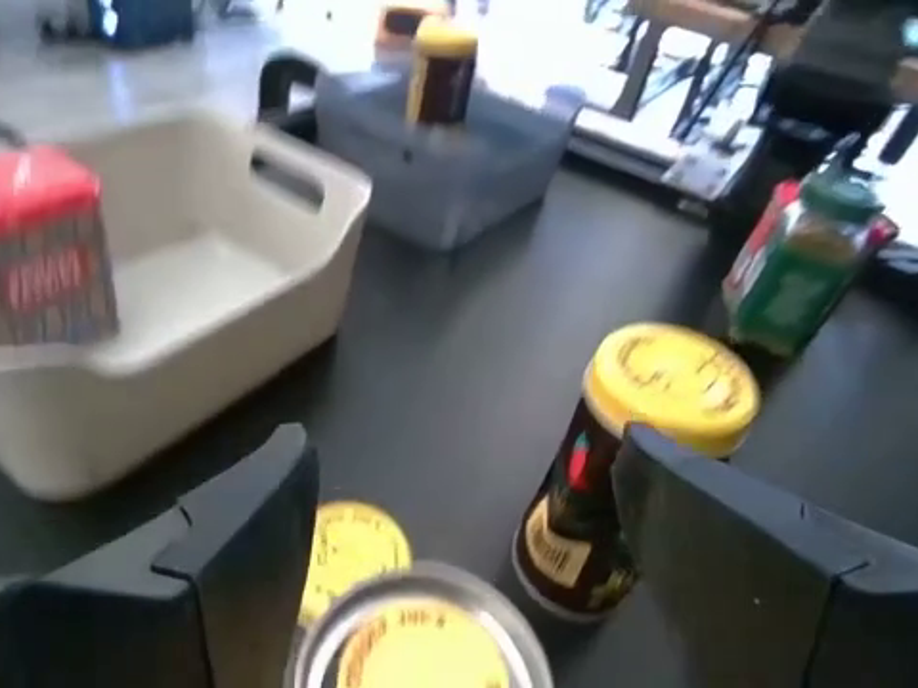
the white tray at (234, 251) distance from viewpoint (m) ... 0.386
the red square-topped box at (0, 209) forward separation from the jaw tips along the gripper's pointing direction (m) ... 0.147
L/R offset from the fingertips to the red square-topped box (m; count right as positive) ... -0.170
the white tray offset from gripper (L/R) (m; count right as positive) ... -0.119
the red square-topped box up/down from approach axis (gripper frame) (m; use signs: + is down) ... -0.025
